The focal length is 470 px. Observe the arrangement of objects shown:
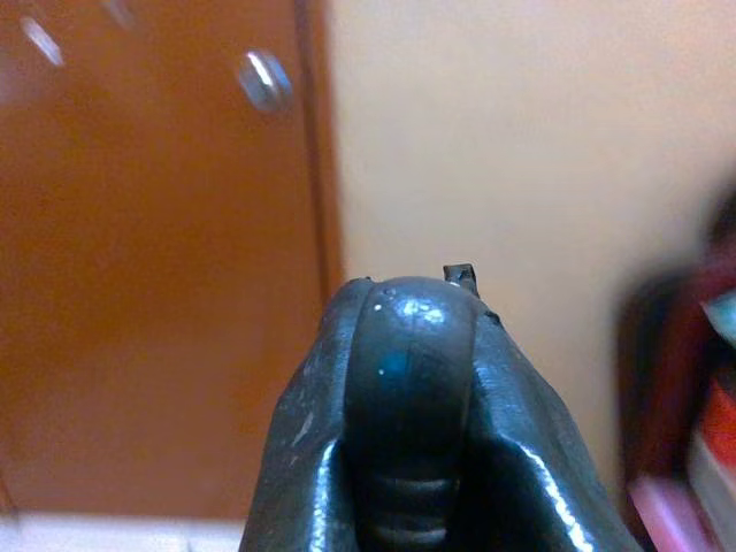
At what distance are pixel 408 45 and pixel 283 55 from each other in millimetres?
166

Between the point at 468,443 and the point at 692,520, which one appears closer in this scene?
the point at 468,443

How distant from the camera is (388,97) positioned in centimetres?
63.9

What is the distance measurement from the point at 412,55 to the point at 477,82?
3.66 inches

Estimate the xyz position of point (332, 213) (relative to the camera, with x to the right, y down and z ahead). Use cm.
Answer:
(-5.5, -8.9, 72.0)

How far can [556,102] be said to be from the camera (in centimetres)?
60.9

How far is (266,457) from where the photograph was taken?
0.060 meters

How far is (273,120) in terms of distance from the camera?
0.659 m

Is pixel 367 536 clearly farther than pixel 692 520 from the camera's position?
No

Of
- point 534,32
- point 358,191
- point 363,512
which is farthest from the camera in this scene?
point 358,191

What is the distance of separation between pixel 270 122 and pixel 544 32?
0.378 meters

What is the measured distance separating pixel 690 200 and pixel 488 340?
2.571 ft

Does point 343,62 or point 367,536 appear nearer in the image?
point 367,536

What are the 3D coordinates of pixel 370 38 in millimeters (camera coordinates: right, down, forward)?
(3, -306, 612)

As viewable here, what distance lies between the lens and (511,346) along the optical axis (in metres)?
0.071

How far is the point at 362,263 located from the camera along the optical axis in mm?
750

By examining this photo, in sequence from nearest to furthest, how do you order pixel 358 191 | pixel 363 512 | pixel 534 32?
pixel 363 512, pixel 534 32, pixel 358 191

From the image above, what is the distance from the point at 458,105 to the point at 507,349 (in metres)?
0.613

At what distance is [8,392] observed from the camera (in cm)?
90.7

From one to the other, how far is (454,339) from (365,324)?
12mm

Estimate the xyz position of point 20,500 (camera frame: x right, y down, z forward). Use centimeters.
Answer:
(-76.8, 50.7, 102.8)

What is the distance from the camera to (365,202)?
70.9 cm

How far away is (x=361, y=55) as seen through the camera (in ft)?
2.041
